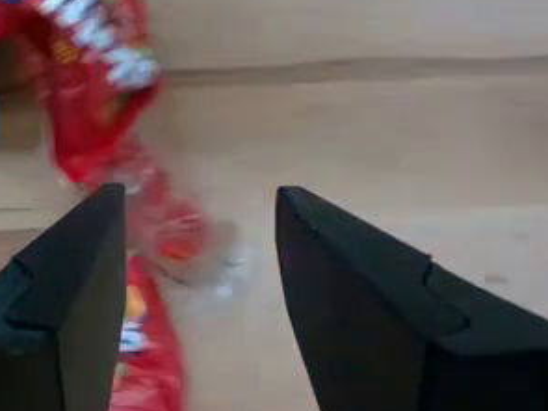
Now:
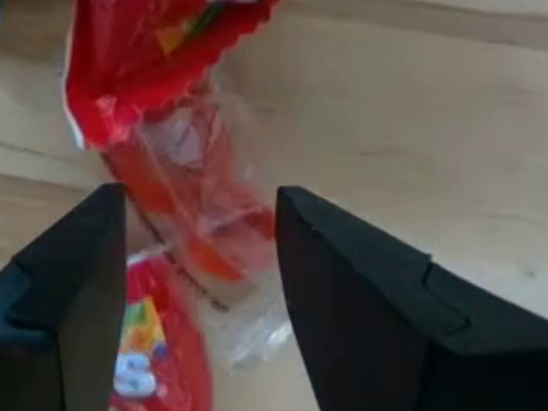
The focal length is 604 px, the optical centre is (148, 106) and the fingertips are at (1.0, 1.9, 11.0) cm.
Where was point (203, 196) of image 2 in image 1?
[149, 212]
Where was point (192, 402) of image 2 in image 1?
[171, 348]
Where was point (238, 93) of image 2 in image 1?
[164, 147]
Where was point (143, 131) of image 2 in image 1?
[104, 173]
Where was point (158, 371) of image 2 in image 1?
[144, 331]
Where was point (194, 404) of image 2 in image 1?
[173, 350]
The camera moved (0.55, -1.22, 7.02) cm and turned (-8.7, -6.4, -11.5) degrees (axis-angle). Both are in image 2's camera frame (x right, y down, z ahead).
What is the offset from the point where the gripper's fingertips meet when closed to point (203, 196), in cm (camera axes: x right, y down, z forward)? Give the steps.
Same point in image 1: (149, 212)
Lens distortion: small
Without the rotation = (149, 212) rotated by (8.7, 6.4, 11.5) degrees = (204, 125)
Shift in y = 125 - 196 = -71 px
Pixels from centre = 125 - 106 = 19 px
Depth = (focal length · move down - pixels from centre · move ahead) / shift = (604 · (-1.22) - 19 · 7.02) / (-71) = (-736.88 - 133.38) / (-71) = -870.26 / (-71) = 12.3 cm
Right of the camera = (x - centre x) · depth / focal length = (203 - 148) · 12.3 / 604 = 1.1 cm
Down from the camera = (y - centre y) · depth / focal length = (196 - 106) · 12.3 / 604 = 1.8 cm
Offset = (right, down, depth) - fingertips = (1.1, 1.8, 12.3) - (1.0, 1.9, 11.0) = (0.1, -0.1, 1.3) cm
Between the fingers? maybe
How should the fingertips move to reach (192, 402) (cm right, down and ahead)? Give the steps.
Same point in image 1: (171, 348)
Lens distortion: small
Without the rotation = (171, 348) rotated by (8.7, 6.4, 11.5) degrees = (198, 255)
Shift in y = 255 - 402 = -147 px
Pixels from centre = 255 - 106 = 149 px
Depth = (focal length · move down - pixels from centre · move ahead) / shift = (604 · (-1.22) - 149 · 7.02) / (-147) = (-736.88 - 1045.98) / (-147) = -1782.86 / (-147) = 12.1 cm
Right of the camera = (x - centre x) · depth / focal length = (192 - 148) · 12.1 / 604 = 0.9 cm
Down from the camera = (y - centre y) · depth / focal length = (402 - 106) · 12.1 / 604 = 5.9 cm
Offset = (right, down, depth) - fingertips = (0.9, 5.9, 12.1) - (1.0, 1.9, 11.0) = (-0.1, 4.0, 1.1) cm
Between the fingers? no
